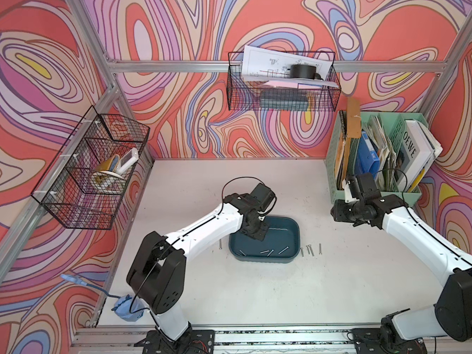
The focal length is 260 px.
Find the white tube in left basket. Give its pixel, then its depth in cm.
(132, 156), 75.9 cm
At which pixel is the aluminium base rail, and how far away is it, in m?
(93, 352), 0.744 m
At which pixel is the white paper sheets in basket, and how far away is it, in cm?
(265, 68), 88.2 cm
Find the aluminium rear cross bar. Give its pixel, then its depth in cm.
(417, 65), 93.2 cm
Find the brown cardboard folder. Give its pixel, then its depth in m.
(353, 114), 0.891 m
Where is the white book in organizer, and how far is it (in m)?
(420, 150), 0.889 m
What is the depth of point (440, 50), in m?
0.889
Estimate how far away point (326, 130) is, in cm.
115.2
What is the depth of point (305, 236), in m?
0.974
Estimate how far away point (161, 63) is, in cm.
91.7
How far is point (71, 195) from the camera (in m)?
0.716
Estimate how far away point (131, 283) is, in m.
0.481
